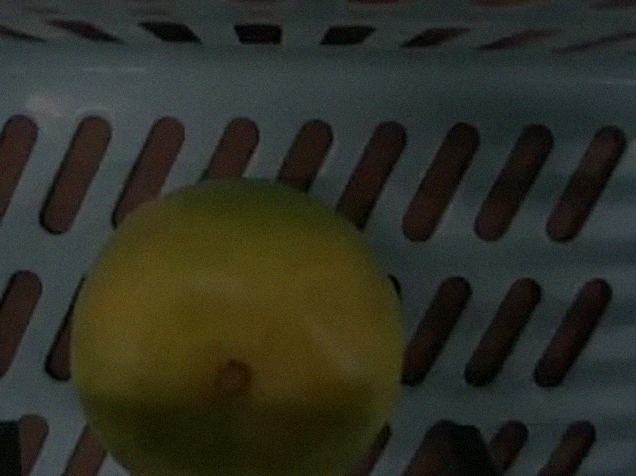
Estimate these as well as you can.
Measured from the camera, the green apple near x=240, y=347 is 168 millimetres away.
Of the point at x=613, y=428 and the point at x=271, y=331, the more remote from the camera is the point at x=613, y=428.
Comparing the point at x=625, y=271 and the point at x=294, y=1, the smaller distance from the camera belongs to the point at x=294, y=1.
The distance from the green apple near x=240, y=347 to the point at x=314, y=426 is 25 millimetres.
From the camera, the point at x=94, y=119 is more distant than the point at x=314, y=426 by 44 millimetres.
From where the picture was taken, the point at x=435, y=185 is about 229 millimetres away.
